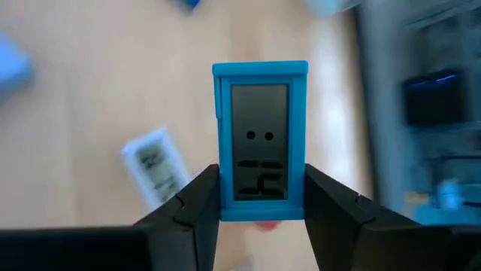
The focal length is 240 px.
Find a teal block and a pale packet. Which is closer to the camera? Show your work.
Teal block: at (260, 139), depth ≈ 9.2 cm
Pale packet: at (154, 169), depth ≈ 19.0 cm
Depths: 9.2 < 19.0
Closer: teal block
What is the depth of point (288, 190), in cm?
9.4
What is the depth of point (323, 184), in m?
0.083
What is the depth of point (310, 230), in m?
0.090
